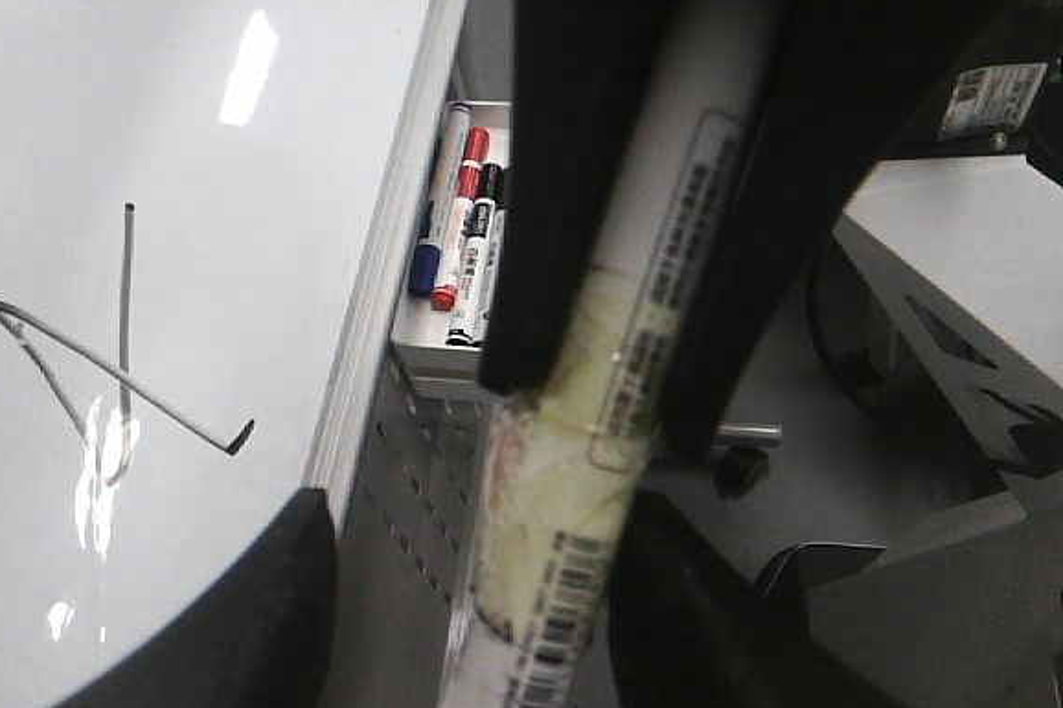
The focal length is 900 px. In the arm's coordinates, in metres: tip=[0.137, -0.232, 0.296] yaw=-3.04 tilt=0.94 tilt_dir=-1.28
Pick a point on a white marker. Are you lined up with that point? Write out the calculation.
White marker: at (622, 425)
Where the gripper would land if it went straight down: (472, 554)
Error right in the image ≈ 0.021 m
Error up in the image ≈ 0.008 m
Image right, in the arm's axes = (cos(yaw), sin(yaw)) = (cos(-3.04), sin(-3.04)) = (-0.995, -0.101)
Image up, in the arm's axes = (-sin(yaw), cos(yaw)) = (0.101, -0.995)
Move = error right · image right + error up · image up = 0.021 · (-0.995, -0.101) + 0.008 · (0.101, -0.995) = (-0.020, -0.010) m
New position = tip + move = (0.137, -0.232) + (-0.020, -0.010) = (0.117, -0.242) m
Distance to move = √((-0.020)² + (-0.010)²) = 0.022 m
Lined up (within 0.02 m)? 0.022 ≥ 0.02, so no
